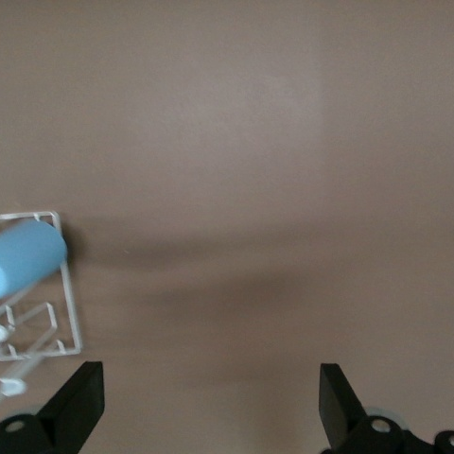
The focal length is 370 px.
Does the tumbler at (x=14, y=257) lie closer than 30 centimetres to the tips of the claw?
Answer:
no
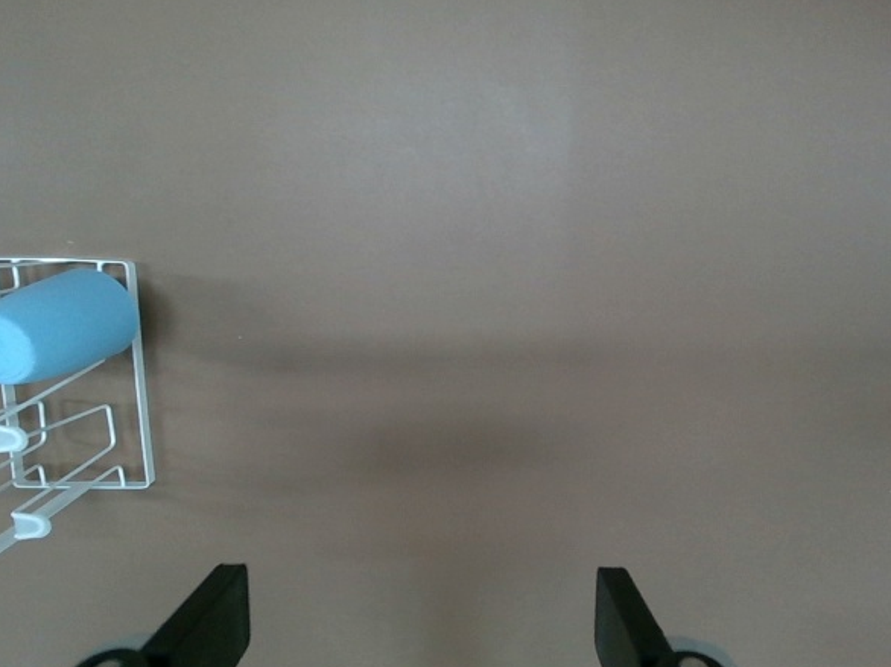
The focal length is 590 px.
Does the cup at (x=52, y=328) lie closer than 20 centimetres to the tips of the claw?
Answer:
no
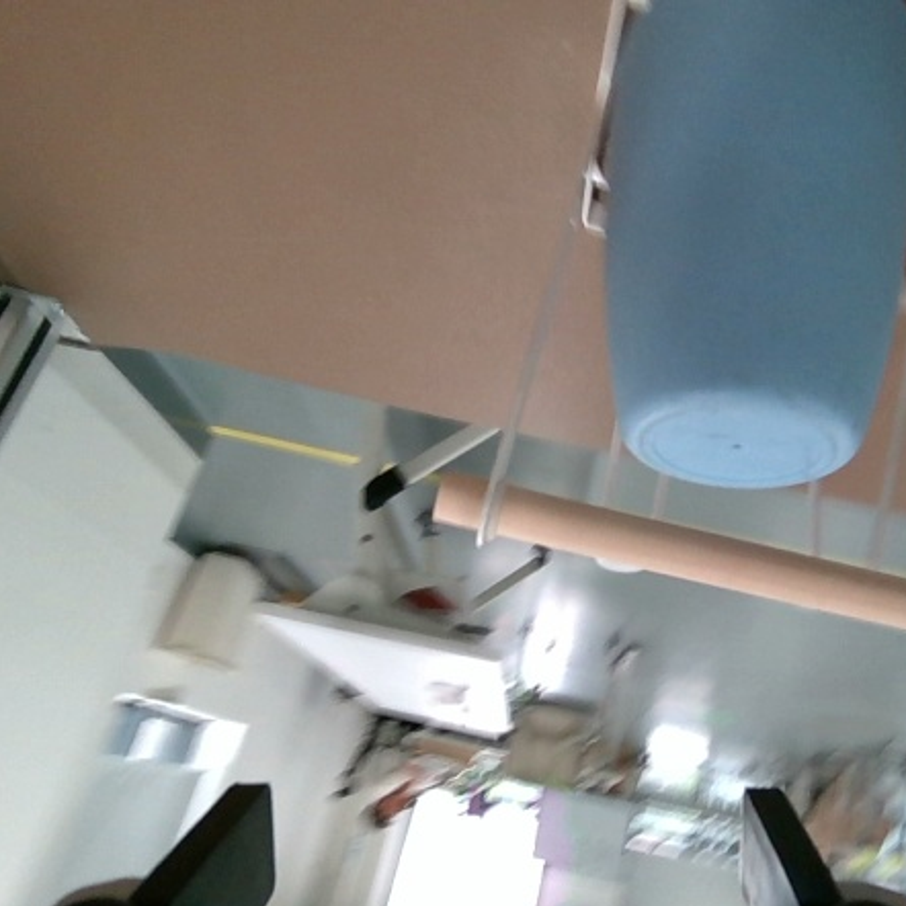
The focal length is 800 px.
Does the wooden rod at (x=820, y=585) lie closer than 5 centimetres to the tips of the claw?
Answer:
no
